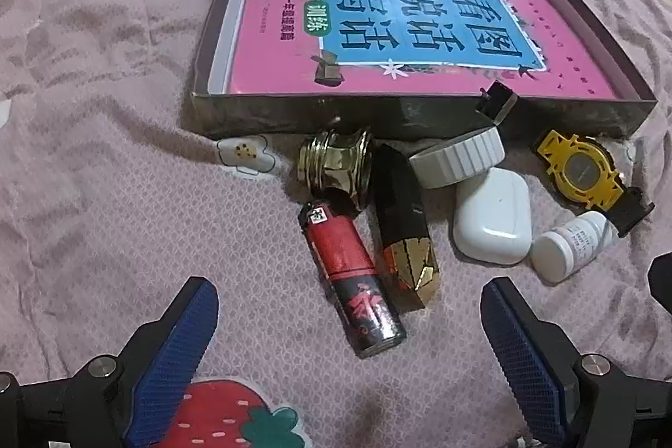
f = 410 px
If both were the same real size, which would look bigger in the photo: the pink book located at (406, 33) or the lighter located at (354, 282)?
The lighter

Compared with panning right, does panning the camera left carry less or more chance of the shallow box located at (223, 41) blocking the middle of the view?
More

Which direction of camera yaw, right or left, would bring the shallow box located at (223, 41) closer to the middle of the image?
Left

